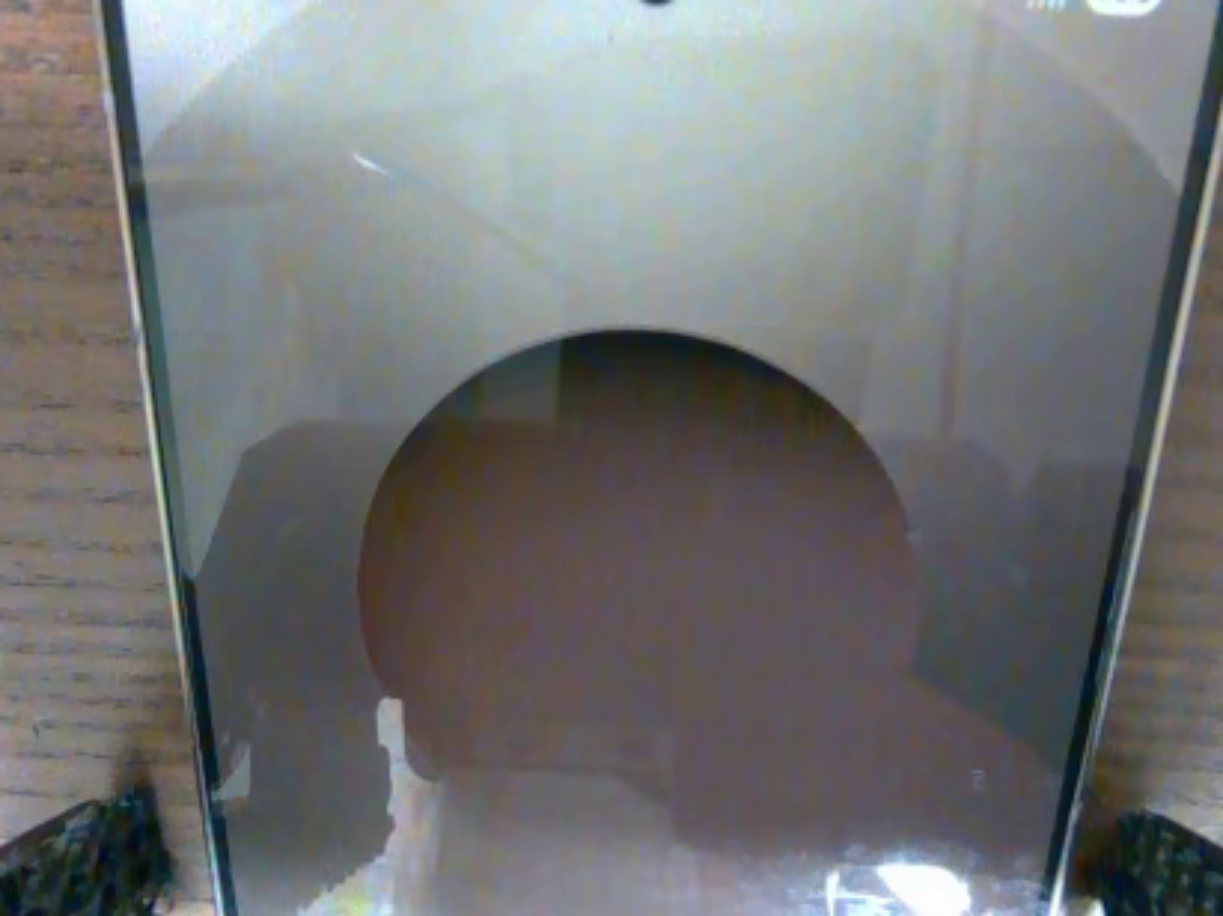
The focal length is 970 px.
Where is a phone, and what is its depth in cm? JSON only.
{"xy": [662, 286], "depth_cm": 6.9}
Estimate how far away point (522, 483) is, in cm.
7.5
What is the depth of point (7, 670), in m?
0.093
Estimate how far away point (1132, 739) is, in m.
0.093
